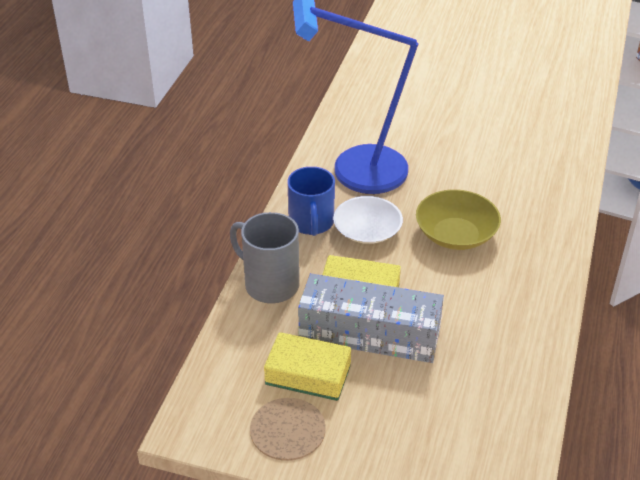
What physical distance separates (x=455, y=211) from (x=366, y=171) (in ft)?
0.56

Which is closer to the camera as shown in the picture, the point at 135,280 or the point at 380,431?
the point at 380,431

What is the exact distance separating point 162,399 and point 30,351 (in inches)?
15.48

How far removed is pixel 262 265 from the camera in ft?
4.84

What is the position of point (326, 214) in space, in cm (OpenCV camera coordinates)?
(1.0, -4.0, 162.1)

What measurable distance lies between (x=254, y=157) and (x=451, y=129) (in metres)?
1.49

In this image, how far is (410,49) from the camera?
1592mm

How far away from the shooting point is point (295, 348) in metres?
1.41

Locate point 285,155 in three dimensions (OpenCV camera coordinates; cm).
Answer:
(-11.0, -26.9, 327.5)

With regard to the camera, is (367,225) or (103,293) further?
(103,293)

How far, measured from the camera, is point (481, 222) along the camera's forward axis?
164.4 centimetres

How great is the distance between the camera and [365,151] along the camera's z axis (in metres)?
1.77

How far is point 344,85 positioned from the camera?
6.405 feet

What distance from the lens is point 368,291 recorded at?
1447mm

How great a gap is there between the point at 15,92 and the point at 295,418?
251.5 centimetres

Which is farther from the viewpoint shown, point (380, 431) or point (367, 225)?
point (367, 225)

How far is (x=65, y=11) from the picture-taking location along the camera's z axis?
331.1 cm
